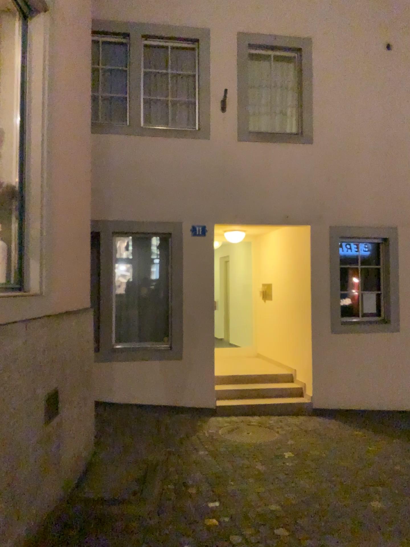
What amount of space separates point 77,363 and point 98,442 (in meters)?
1.14

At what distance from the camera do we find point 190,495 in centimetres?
352

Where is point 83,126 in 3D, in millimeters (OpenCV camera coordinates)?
(-1134, -1327, 4289)

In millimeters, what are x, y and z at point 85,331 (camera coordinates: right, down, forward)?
(-1147, 615, 4414)

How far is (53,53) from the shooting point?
3.44 meters

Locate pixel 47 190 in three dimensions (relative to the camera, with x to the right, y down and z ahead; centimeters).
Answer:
(-111, -54, 321)

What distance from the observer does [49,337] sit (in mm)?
3170

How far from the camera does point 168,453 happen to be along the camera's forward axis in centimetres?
447

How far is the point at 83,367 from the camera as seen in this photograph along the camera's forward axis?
14.0ft

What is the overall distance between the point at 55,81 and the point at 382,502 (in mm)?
4150

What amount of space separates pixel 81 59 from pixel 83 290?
210cm

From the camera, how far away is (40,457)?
9.59ft

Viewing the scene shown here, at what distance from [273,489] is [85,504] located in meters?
1.46

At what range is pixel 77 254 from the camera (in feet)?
13.5

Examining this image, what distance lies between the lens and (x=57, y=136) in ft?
11.8

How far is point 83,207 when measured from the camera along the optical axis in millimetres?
4352

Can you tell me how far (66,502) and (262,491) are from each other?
4.93 feet
